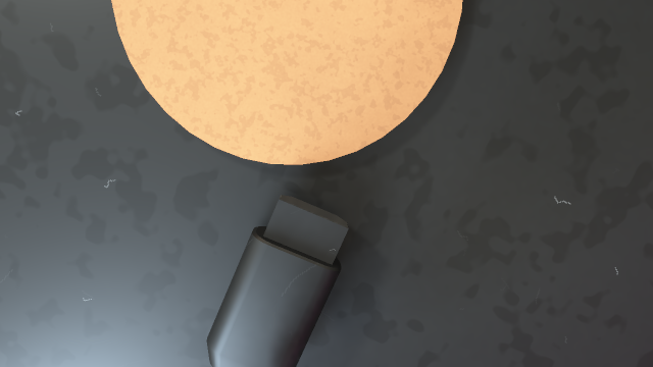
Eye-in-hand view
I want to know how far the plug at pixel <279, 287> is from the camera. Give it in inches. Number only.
4.6
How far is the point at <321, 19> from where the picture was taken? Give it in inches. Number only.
4.6
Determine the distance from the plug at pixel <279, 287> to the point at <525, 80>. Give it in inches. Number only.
3.6
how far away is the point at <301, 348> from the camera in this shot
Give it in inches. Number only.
4.8
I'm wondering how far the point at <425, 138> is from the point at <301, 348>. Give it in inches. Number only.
2.7
